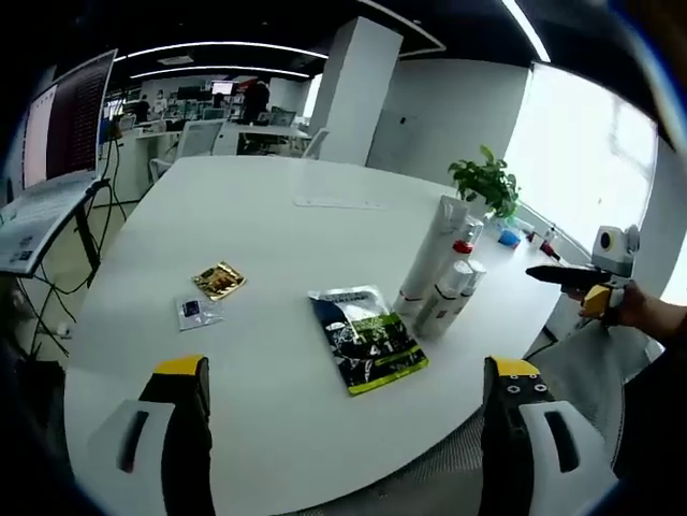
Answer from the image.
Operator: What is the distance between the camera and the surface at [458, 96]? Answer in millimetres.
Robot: Around 2254 mm.
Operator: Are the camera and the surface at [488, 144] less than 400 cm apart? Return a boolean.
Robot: True
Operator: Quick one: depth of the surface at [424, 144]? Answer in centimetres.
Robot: Around 291.2 cm.
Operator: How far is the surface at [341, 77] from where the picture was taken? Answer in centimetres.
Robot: Around 226.0 cm.
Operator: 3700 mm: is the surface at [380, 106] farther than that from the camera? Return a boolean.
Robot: False
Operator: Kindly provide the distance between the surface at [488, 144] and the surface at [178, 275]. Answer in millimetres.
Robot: Around 3020 mm.
